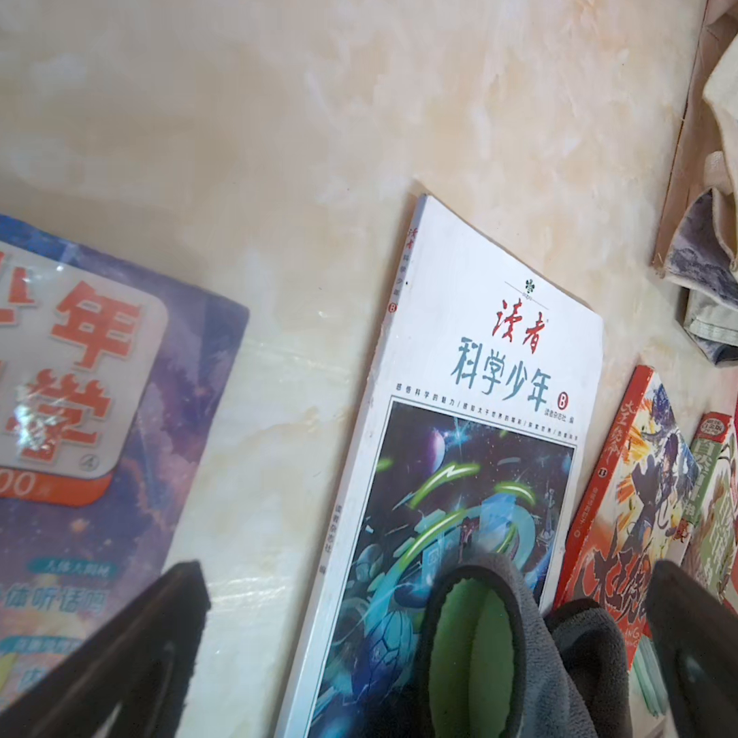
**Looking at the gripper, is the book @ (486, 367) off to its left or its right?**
right

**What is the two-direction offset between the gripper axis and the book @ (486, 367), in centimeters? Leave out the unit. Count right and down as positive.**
[3.2, 4.3]

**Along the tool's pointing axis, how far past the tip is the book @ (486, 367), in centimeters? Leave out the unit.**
14.6

